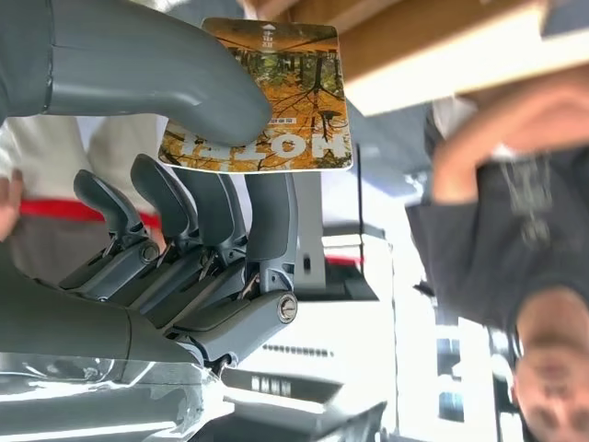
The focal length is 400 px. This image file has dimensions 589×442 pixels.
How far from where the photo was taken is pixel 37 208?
23.99 inches

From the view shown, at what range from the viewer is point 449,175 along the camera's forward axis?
789mm

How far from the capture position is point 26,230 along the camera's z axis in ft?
1.943

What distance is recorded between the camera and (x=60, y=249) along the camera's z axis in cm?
61.4

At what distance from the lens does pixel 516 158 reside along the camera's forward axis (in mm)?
818

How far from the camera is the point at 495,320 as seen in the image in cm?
79.5

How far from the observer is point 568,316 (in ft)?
2.312
